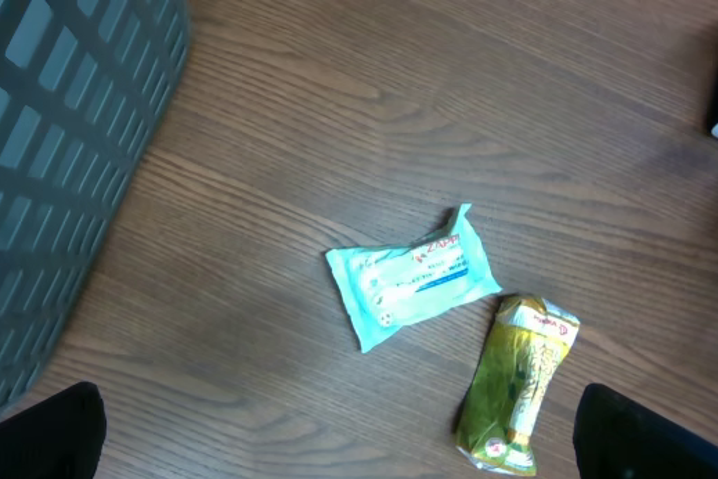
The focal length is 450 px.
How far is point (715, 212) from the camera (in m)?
0.411
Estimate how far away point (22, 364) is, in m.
0.298
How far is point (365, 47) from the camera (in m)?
0.388
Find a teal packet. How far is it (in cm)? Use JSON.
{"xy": [403, 283], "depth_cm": 35.0}
